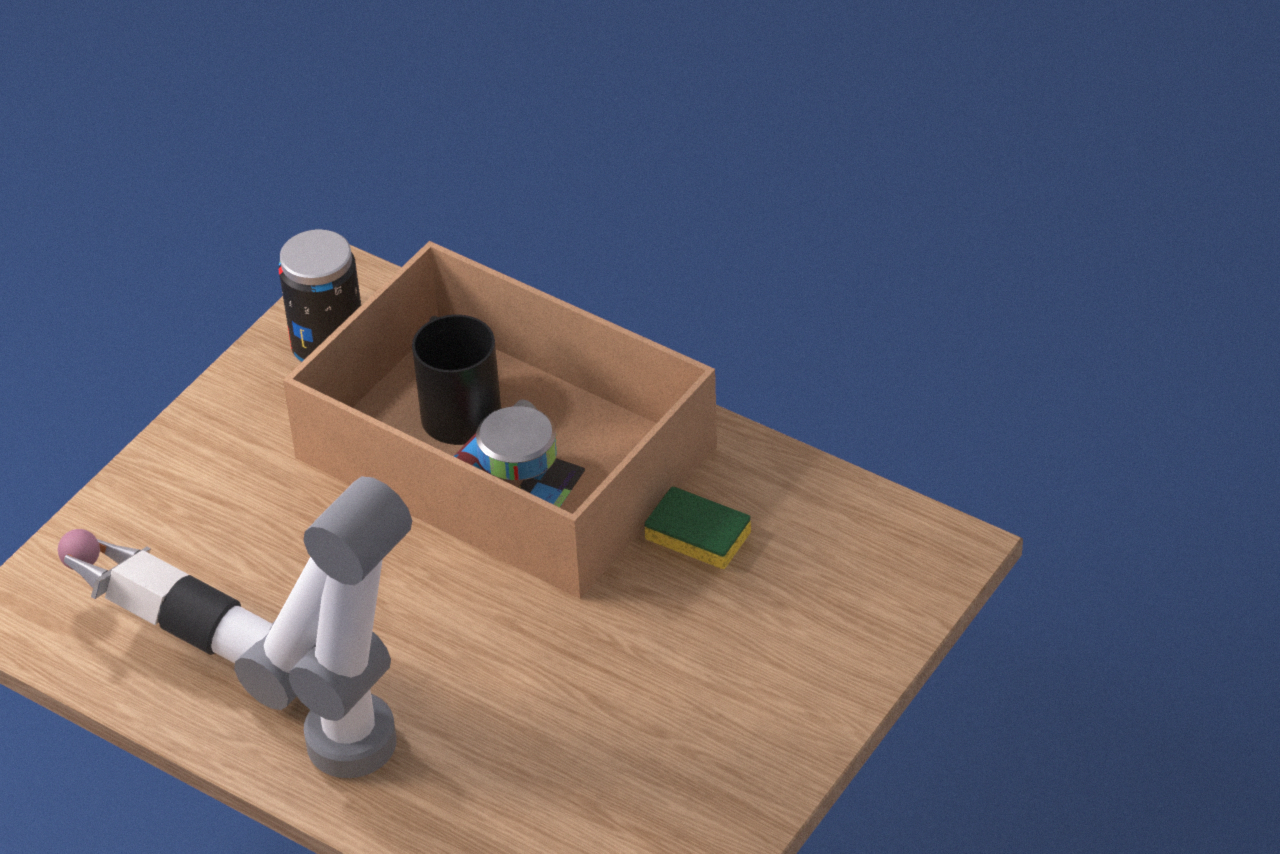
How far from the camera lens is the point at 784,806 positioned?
3084 mm

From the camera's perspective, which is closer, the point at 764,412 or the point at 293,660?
the point at 293,660

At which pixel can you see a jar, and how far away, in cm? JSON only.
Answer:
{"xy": [317, 287], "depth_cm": 344.5}

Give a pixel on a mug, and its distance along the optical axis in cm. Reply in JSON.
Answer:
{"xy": [455, 376], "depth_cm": 336.6}

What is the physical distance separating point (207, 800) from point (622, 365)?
1.018m

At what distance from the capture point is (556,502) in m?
3.374

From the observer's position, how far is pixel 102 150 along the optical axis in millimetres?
5004

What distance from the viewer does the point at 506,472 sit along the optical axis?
332.2 cm

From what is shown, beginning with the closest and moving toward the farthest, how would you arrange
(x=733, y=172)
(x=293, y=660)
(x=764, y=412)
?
(x=293, y=660), (x=764, y=412), (x=733, y=172)

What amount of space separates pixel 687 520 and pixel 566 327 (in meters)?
0.273

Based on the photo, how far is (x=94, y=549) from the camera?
3225 millimetres

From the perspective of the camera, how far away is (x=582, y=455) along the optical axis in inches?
134.76

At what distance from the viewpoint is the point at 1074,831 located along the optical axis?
4003mm

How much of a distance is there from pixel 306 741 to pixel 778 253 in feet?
6.021

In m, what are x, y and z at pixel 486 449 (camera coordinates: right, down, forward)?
(-0.162, 0.024, 3.321)

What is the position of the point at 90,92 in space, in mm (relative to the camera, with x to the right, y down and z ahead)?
(-891, -543, 5106)

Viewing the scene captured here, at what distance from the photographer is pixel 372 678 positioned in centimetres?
306.2

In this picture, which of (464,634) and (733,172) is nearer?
(464,634)

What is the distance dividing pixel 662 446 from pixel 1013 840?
966 millimetres
